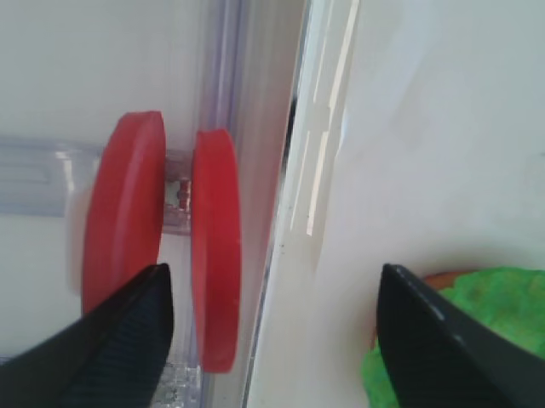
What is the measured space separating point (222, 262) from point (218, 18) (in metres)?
0.103

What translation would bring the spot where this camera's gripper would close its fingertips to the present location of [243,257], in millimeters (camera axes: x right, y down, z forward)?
(-16, 7, 78)

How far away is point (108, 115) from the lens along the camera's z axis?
17.2cm

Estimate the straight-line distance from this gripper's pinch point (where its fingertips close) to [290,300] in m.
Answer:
0.097

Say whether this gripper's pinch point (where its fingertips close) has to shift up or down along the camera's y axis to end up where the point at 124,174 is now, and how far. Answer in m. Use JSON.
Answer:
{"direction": "up", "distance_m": 0.031}

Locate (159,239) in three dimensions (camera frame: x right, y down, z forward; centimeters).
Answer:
(-4.8, 2.3, 17.8)

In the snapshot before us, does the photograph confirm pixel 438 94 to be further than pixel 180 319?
No

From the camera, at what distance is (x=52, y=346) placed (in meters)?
0.076

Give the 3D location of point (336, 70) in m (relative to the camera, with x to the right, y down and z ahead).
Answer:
(0.026, -0.048, 0.174)

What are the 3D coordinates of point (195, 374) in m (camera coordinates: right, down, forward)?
(-0.041, 0.100, 0.222)

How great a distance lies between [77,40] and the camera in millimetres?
162

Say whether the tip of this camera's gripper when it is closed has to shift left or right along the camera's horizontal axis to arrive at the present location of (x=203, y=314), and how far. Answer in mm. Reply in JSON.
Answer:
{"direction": "left", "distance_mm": 19}

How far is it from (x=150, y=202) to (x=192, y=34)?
0.071 m

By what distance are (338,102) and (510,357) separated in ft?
0.410

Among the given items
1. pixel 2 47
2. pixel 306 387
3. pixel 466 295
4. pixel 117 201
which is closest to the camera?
pixel 117 201

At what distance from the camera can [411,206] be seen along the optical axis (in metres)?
0.198

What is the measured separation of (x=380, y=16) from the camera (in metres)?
0.168

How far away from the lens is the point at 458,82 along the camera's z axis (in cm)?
17.9

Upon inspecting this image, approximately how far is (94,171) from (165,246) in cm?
4.6

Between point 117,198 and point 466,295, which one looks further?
point 466,295

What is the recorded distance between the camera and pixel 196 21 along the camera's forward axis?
6.41 inches

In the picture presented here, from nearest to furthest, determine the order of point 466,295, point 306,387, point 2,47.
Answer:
point 2,47
point 466,295
point 306,387

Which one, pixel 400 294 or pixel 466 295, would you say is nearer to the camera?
pixel 400 294

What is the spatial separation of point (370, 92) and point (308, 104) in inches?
1.05

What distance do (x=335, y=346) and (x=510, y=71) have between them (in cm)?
15.7

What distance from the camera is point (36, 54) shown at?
162mm

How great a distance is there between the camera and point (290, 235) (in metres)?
0.199
